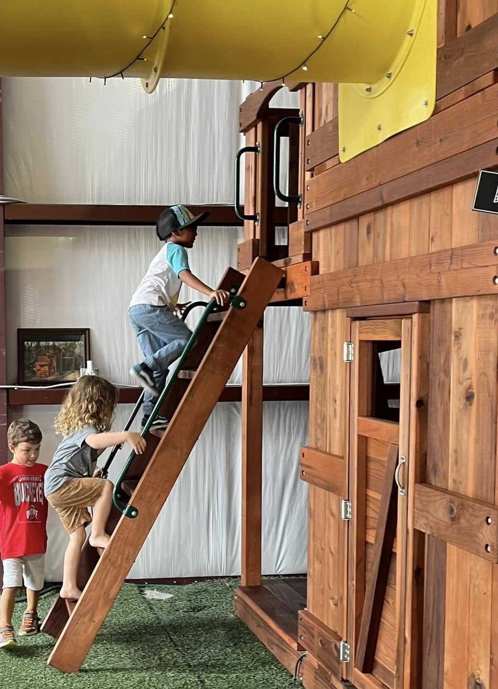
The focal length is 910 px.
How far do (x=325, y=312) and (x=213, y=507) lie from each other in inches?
120

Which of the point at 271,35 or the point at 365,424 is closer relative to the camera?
the point at 271,35

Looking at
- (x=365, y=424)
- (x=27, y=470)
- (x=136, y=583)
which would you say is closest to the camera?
(x=365, y=424)

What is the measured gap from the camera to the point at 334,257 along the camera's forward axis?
4841 millimetres

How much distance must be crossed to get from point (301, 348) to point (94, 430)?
248 centimetres

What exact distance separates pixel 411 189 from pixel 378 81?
1.67ft

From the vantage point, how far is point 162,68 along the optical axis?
142 inches

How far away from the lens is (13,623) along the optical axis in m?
6.16

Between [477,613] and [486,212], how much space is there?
4.74 feet

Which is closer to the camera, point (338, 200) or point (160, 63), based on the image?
point (160, 63)

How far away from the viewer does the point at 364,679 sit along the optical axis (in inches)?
169

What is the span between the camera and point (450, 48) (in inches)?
138

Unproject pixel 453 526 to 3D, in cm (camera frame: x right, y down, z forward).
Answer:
(76, 68, 347)

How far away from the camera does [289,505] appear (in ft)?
25.3

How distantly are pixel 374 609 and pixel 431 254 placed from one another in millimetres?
1688

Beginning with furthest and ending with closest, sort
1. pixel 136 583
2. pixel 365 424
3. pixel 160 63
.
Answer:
pixel 136 583
pixel 365 424
pixel 160 63

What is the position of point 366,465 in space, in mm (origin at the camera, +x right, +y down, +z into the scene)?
(570, 587, 4463)

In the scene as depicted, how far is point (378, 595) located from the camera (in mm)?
4234

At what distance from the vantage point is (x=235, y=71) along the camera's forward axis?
3.72 meters

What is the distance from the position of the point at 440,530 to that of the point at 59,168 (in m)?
4.76

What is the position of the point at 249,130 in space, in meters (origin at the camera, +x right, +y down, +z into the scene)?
(0.00, -1.49, 6.40)

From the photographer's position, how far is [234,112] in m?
7.52

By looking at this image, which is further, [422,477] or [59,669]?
[59,669]
